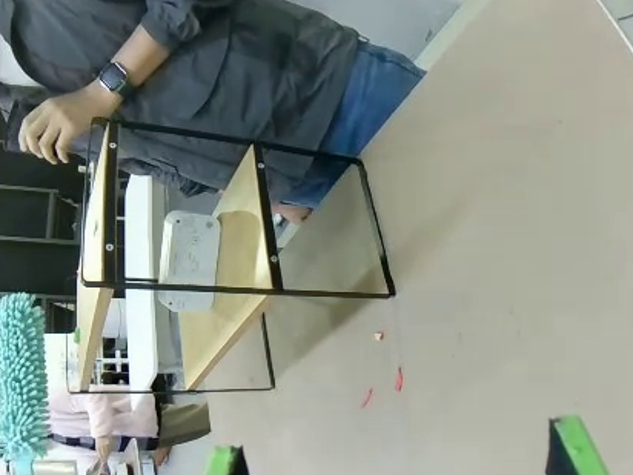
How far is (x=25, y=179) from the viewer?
20.391 ft

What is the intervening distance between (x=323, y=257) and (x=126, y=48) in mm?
424

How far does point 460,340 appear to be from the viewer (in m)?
0.55

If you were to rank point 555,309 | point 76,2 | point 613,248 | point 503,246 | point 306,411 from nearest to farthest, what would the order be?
point 613,248, point 555,309, point 503,246, point 76,2, point 306,411

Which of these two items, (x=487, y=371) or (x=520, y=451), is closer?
(x=520, y=451)

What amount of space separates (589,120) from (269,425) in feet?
2.52

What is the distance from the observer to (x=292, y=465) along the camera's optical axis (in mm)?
879

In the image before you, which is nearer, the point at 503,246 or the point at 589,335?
the point at 589,335

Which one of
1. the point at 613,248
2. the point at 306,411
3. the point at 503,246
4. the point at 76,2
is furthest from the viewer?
the point at 306,411

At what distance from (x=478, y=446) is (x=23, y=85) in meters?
0.83

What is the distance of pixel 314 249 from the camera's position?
85.7 cm

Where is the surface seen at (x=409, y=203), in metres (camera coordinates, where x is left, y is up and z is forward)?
(-0.110, 0.041, 0.650)

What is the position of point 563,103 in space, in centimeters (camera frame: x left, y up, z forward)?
(-22.0, 12.5, 45.5)

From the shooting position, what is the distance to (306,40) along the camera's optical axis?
809mm

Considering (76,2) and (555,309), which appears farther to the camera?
(76,2)

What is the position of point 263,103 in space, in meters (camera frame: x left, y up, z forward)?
(0.081, 0.199, 0.805)

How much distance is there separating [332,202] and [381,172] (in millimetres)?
126

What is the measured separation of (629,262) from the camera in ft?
1.26

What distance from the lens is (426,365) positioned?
59.5 centimetres

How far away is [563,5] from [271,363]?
75.5 cm

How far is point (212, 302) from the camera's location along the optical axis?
76.2cm

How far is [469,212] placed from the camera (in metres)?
0.56

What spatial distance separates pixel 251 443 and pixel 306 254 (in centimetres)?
43.1
